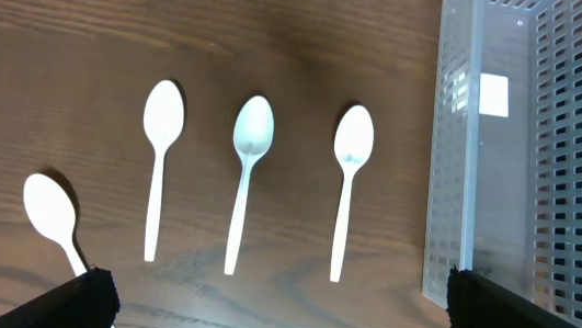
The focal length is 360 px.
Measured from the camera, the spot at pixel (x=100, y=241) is 31.9 cm away.
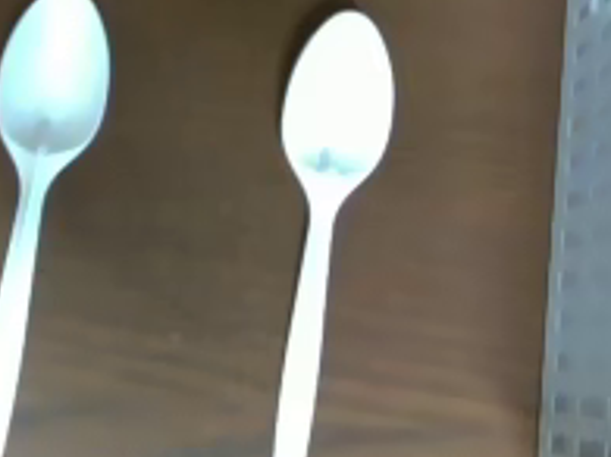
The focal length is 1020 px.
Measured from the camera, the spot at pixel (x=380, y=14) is 37.2 cm away.
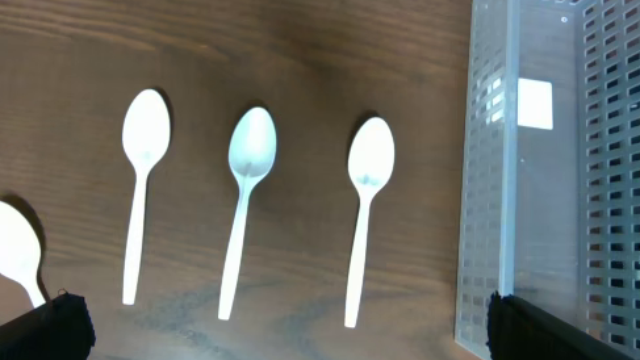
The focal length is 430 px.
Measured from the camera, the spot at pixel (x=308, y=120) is 36.3 cm away.
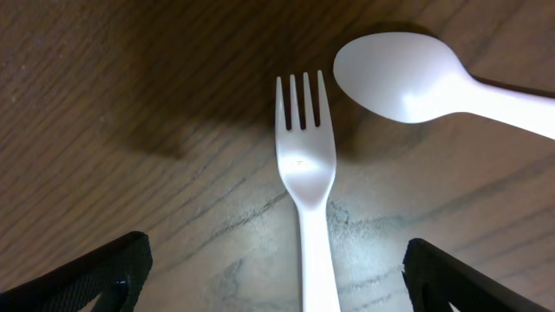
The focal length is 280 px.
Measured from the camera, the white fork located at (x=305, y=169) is 12.4 cm away.
